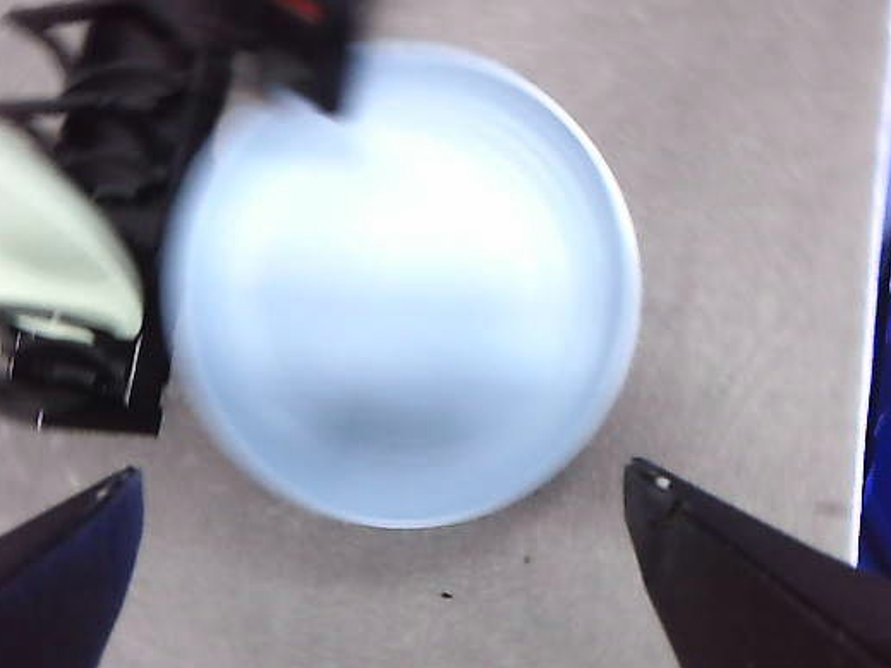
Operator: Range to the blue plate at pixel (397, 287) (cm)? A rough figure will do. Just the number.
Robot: 38
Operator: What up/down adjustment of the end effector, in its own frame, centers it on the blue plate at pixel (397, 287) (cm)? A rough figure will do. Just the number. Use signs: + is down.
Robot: 4
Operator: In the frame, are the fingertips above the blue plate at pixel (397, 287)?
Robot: no
